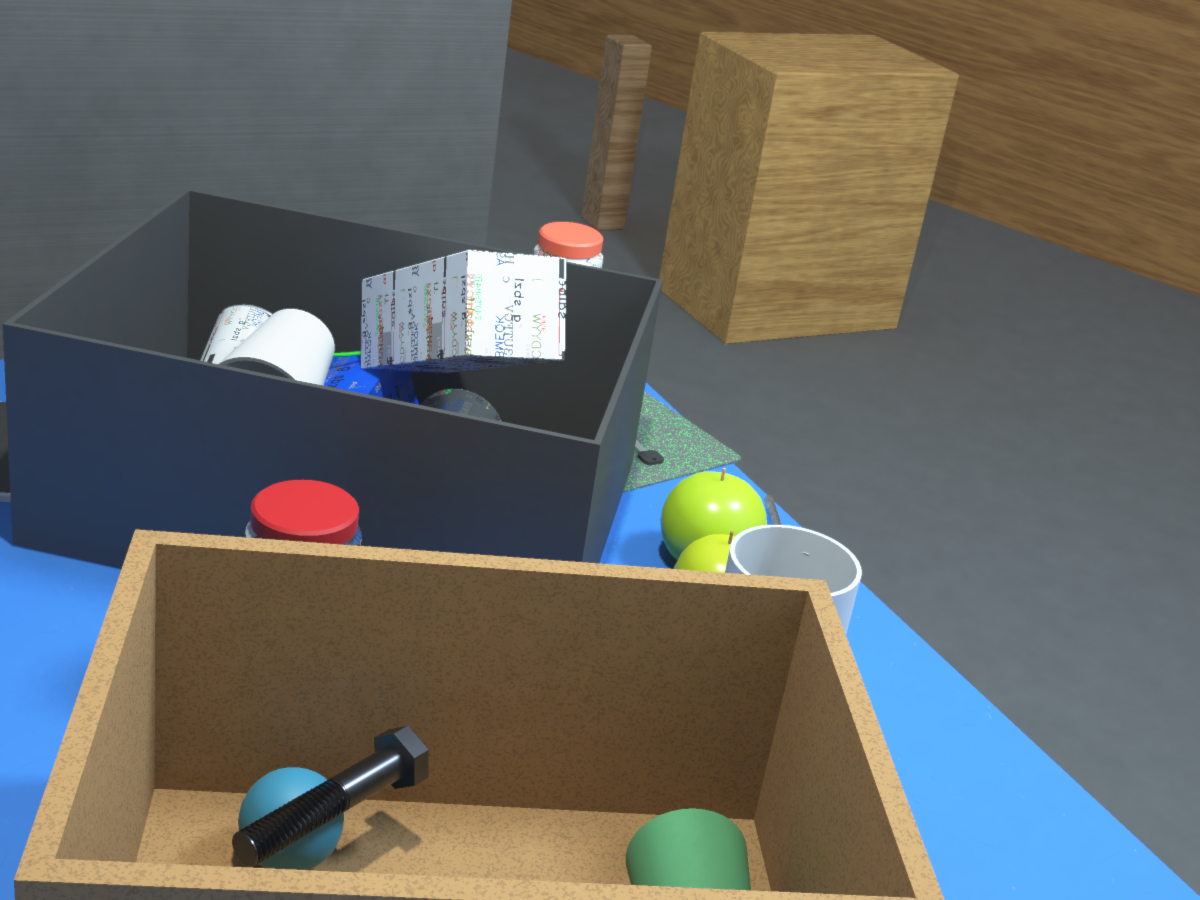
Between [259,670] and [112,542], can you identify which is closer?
[259,670]

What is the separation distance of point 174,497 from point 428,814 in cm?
29.9

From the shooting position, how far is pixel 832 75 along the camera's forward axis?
310.8 cm

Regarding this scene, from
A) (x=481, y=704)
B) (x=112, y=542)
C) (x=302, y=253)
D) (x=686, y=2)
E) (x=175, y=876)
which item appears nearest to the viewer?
(x=175, y=876)

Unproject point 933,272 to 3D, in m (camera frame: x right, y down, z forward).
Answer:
(0.832, -0.443, 3.896)

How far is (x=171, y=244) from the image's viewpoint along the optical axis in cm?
126.6

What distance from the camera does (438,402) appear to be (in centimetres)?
121.8

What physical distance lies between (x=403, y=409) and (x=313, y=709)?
211 mm

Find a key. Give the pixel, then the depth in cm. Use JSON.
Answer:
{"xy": [648, 455], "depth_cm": 134.1}

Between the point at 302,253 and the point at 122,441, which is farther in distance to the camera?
the point at 302,253

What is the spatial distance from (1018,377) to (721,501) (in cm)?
237.9

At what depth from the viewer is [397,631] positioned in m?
0.862

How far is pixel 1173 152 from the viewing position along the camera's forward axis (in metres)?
3.955

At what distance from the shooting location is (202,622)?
849 millimetres

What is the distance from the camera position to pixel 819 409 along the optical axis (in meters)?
3.100

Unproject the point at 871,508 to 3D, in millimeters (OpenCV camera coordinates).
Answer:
(481, 104, 2768)

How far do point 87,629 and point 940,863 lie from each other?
56.5 cm

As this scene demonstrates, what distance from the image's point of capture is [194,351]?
1.347 m
